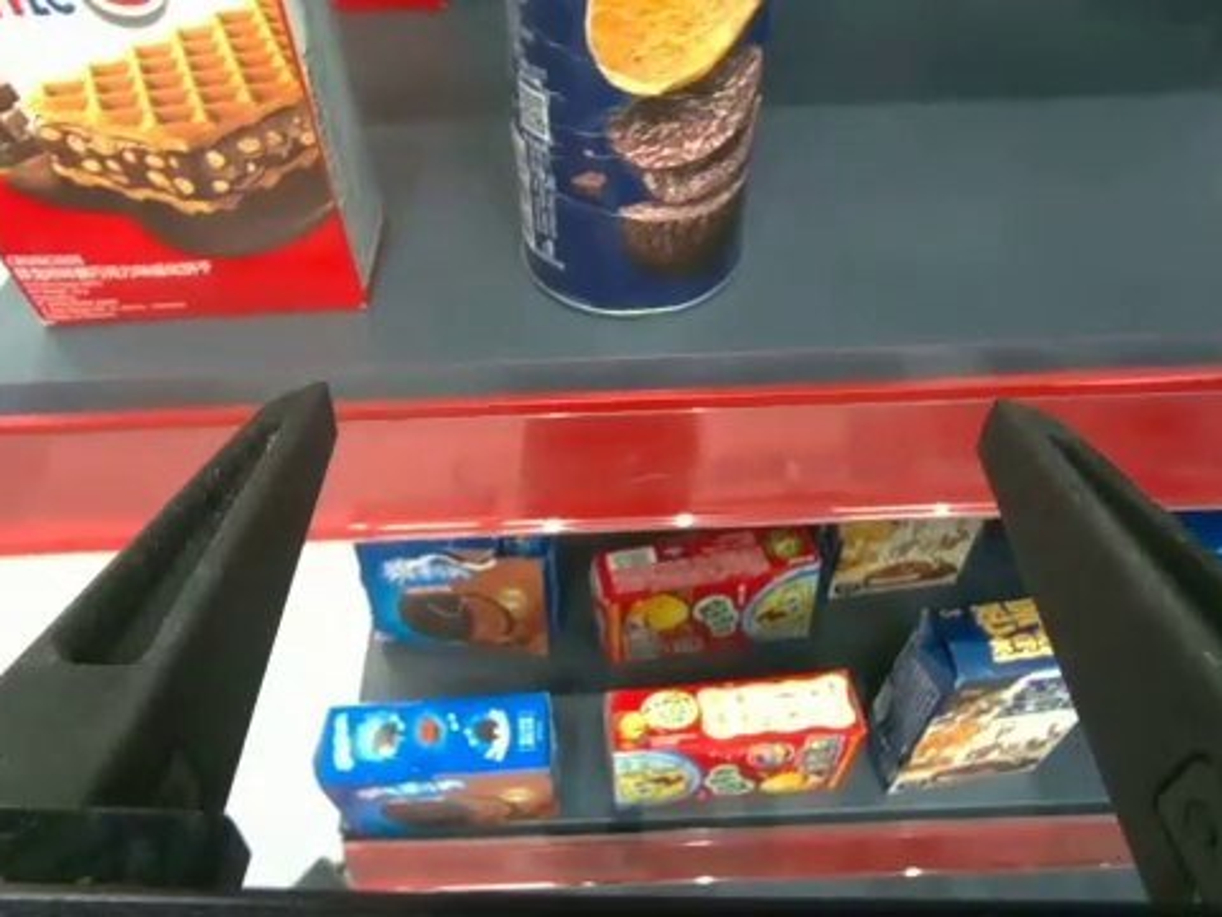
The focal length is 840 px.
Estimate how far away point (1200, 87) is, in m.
0.302
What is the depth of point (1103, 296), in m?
0.231
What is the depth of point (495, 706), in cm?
48.1
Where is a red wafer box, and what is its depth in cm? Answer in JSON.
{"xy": [729, 737], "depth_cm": 47.0}
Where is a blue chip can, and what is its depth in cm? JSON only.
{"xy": [632, 156], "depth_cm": 19.8}
